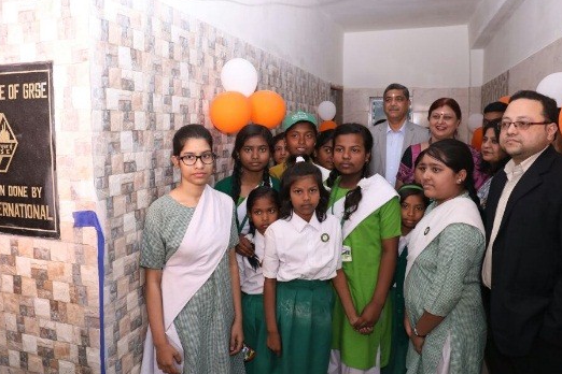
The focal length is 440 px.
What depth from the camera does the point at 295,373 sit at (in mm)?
2077

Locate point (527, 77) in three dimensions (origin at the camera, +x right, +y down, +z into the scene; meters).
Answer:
(2.01, -0.89, 3.76)

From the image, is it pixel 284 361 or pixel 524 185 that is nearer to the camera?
pixel 524 185

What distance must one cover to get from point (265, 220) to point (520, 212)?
3.47 feet

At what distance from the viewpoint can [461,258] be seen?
70.9 inches

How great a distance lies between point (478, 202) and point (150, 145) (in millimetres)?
1491

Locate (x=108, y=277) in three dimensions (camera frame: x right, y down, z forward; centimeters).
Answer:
(-67, 35, 168)

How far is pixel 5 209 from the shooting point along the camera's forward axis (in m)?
1.78

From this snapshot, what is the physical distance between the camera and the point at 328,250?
2.04 meters

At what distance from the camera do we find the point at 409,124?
3.60m

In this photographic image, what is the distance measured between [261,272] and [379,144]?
184 centimetres

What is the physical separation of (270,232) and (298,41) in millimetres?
2975

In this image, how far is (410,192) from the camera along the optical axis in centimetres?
235

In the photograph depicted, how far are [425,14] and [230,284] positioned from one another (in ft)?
17.7

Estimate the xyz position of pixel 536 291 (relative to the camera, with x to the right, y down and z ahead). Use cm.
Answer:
(95, 39, 173)

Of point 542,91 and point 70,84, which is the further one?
point 542,91

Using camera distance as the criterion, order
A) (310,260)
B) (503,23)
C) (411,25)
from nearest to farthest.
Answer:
(310,260) → (503,23) → (411,25)

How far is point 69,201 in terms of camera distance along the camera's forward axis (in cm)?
167

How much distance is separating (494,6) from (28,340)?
195 inches

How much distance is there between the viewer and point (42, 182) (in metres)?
1.70

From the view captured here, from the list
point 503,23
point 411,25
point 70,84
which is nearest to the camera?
point 70,84

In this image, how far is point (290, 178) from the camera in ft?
6.73

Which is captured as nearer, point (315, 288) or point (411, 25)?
point (315, 288)
